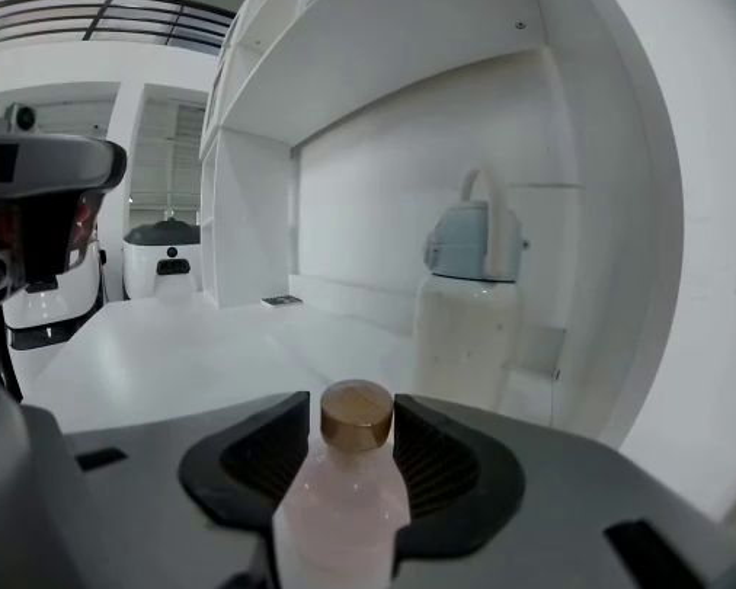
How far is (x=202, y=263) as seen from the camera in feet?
2.205

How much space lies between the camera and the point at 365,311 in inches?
19.31

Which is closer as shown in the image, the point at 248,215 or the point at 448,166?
the point at 448,166

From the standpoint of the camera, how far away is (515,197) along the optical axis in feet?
0.930

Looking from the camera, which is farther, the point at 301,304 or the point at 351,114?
the point at 301,304

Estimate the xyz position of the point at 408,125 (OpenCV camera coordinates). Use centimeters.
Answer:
(8.5, -33.9, 37.6)

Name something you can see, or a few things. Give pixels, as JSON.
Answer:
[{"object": "small pale-pink bottle", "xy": [339, 508]}]

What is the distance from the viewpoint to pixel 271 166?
1.852ft

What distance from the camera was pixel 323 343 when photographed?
37.3 cm

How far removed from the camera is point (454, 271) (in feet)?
0.474

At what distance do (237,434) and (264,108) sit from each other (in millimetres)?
618

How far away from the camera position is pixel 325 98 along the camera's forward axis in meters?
0.378

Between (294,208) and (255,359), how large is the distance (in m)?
0.533

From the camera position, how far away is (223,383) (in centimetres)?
23.3

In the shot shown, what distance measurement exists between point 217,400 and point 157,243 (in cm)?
107.9

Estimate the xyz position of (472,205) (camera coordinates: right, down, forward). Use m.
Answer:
(0.070, -0.059, 0.134)

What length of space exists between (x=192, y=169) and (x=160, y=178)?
2.164ft

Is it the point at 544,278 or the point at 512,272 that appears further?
the point at 544,278
